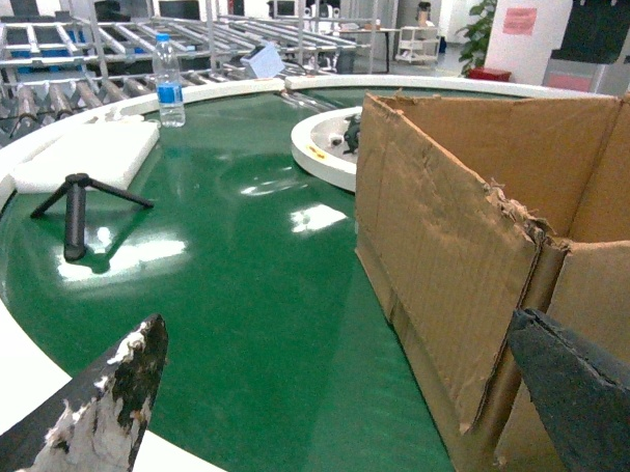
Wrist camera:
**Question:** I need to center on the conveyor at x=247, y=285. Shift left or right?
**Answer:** Left

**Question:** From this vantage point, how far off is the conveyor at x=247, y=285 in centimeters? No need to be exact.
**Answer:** 49 centimetres

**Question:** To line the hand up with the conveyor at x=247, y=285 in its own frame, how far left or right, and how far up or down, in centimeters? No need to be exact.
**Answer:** 8 centimetres to the left / 23 centimetres down

